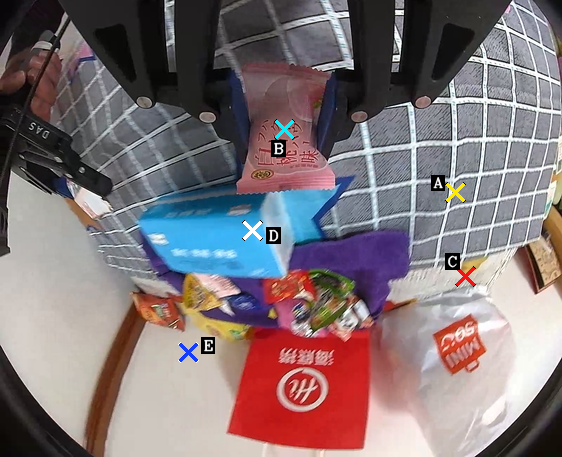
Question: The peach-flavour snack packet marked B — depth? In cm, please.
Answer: 10.2cm.

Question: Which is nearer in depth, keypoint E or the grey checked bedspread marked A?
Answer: The grey checked bedspread marked A.

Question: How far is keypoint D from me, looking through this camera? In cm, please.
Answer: 17.2cm.

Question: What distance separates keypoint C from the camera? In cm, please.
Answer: 25.9cm.

